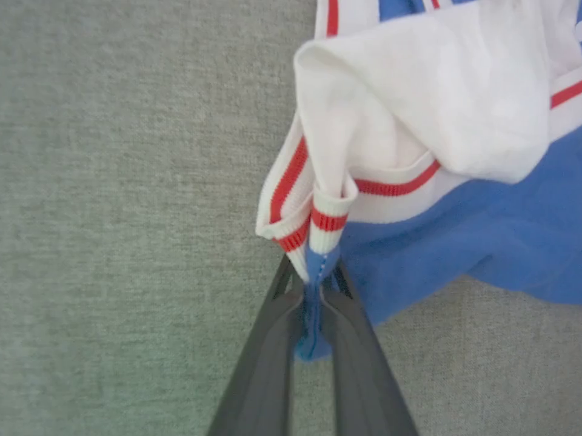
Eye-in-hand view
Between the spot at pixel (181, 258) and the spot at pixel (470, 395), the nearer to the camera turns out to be the spot at pixel (181, 258).
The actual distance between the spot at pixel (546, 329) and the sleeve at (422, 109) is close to 0.125 m.
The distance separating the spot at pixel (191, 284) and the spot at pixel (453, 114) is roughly 0.101 m.
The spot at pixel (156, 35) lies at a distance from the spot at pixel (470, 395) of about 0.188 m.
